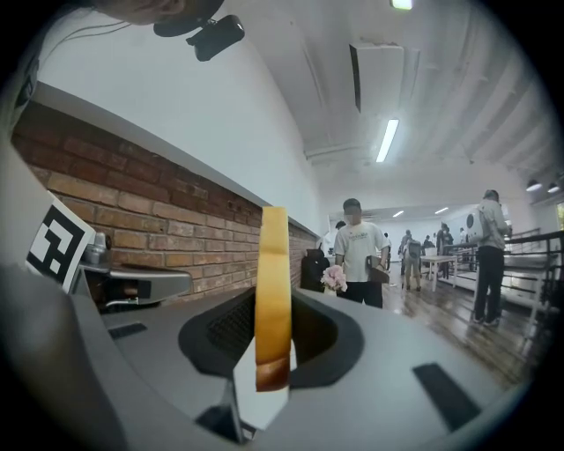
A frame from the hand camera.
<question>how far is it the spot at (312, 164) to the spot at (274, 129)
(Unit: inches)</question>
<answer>That's roughly 80.9 inches.</answer>
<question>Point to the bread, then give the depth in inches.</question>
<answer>(272, 265), 3.6 inches</answer>
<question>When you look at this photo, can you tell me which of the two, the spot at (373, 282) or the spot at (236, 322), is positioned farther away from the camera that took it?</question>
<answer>Farther: the spot at (373, 282)</answer>
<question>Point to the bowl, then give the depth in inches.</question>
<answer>I don't see a bowl.</answer>
